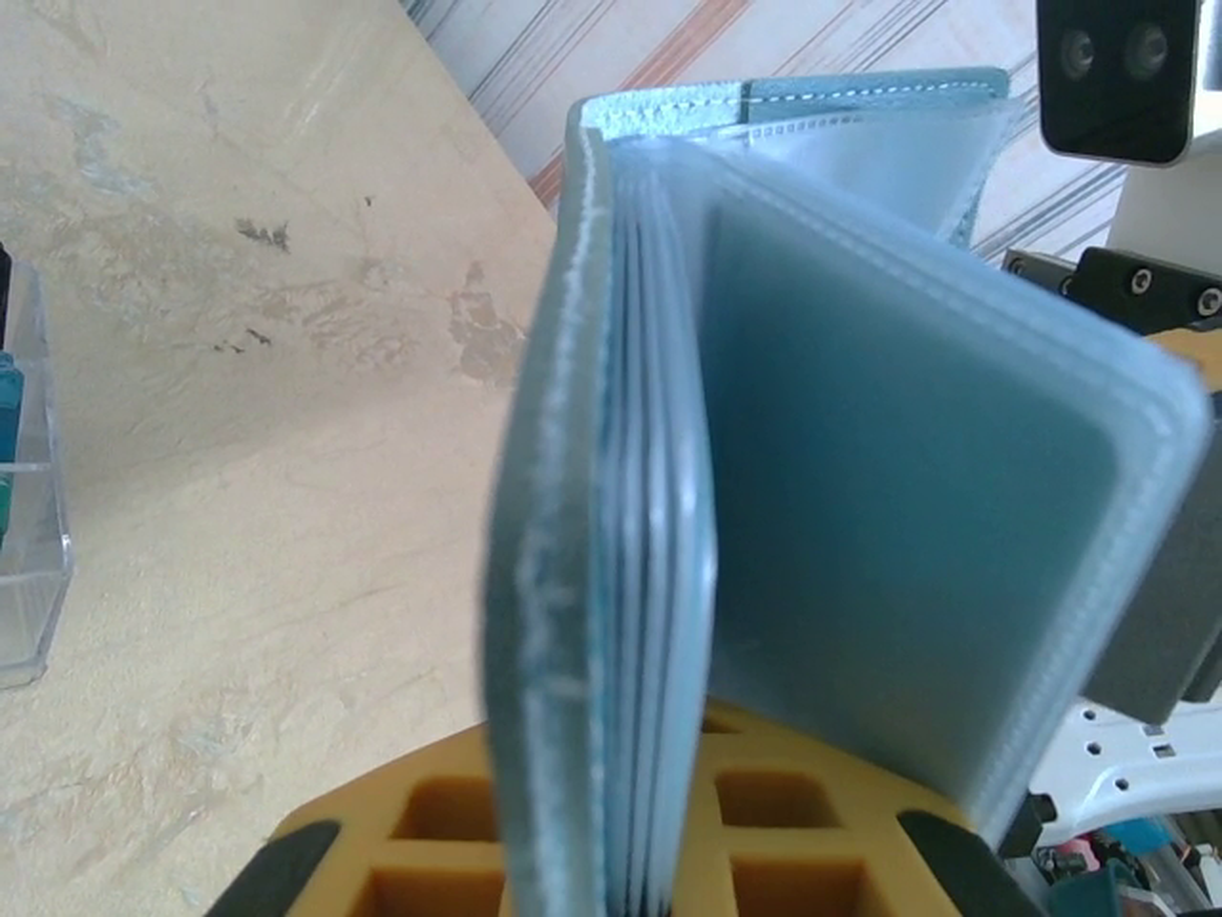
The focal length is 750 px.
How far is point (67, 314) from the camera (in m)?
0.304
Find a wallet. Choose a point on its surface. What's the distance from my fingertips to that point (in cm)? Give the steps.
Where the fingertips would meet: pixel (609, 725), depth ≈ 9.4 cm
Wallet: pixel (833, 482), depth ≈ 6.9 cm
Forward = object depth − fingertip depth = 6.9 − 9.4 = -2.5 cm
Right of the fingertips ≈ 2.1 cm
Down from the fingertips ≈ -3.2 cm
Straight-line distance = √(forward² + right² + down²) = √((-2.5)² + 2.1² + (-3.2)²) = 4.6 cm
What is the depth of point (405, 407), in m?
0.419
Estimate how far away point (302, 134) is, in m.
0.475
